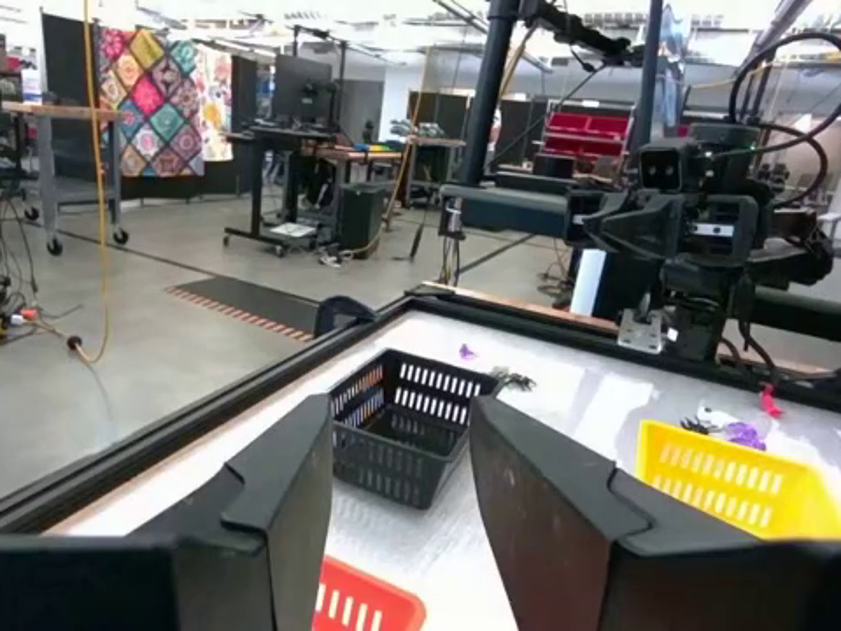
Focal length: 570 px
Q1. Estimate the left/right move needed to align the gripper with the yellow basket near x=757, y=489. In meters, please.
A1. 0.275 meters right

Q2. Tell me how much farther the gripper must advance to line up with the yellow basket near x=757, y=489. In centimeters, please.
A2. Approx. 23.6 centimeters

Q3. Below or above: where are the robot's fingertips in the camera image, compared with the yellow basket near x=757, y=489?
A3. Above

